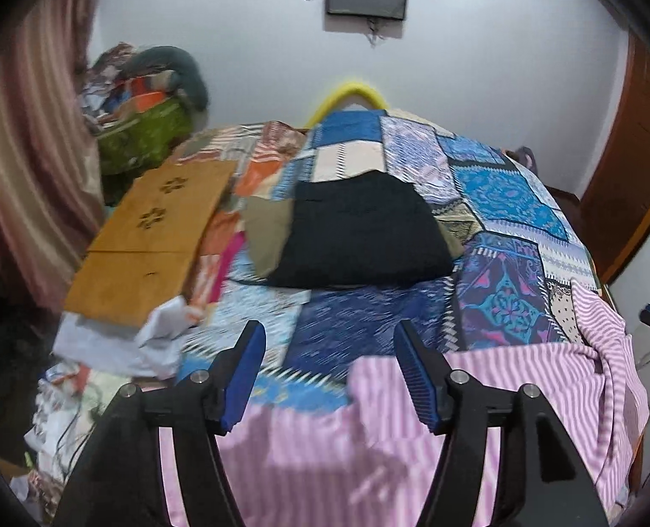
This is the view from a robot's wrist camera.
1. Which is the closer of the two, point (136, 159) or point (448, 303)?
Point (448, 303)
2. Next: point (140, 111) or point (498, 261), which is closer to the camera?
Point (498, 261)
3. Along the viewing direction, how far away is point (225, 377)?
Approx. 7.4cm
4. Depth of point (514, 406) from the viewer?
Approx. 5.4cm
